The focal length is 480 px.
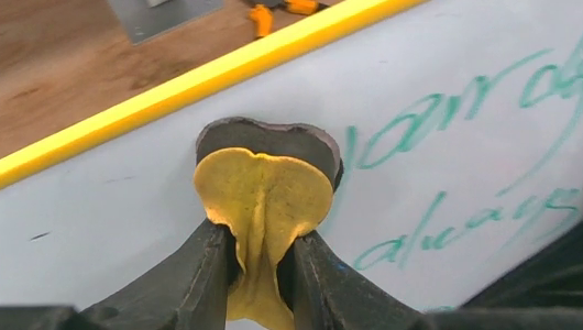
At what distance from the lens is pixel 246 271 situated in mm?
129

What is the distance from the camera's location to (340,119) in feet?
0.426

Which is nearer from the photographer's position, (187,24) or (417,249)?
(417,249)

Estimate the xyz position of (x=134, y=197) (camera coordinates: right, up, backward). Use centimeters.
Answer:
(-4.6, -1.0, -13.7)

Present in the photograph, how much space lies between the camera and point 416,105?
131mm

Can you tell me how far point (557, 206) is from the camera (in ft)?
0.576

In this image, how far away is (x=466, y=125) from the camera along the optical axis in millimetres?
139

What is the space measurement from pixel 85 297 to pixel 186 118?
8.4cm

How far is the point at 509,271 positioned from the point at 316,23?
5.81 inches

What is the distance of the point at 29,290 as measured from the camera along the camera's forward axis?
156 millimetres

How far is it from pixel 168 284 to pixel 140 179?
51mm

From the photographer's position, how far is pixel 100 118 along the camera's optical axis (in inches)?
4.79

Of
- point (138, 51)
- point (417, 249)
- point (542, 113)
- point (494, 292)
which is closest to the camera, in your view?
point (542, 113)

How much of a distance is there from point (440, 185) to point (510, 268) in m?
0.074

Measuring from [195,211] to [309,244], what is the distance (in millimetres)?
44

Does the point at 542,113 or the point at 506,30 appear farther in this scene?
the point at 542,113

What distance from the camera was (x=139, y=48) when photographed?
448 millimetres

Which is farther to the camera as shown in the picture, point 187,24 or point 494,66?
point 187,24

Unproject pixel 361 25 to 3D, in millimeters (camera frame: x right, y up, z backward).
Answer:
(16, 32, -111)

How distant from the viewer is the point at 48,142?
12.3 cm

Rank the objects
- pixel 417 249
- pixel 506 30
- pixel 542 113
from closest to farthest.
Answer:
pixel 506 30
pixel 542 113
pixel 417 249

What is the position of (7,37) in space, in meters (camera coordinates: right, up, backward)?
(-0.273, 0.122, -0.439)
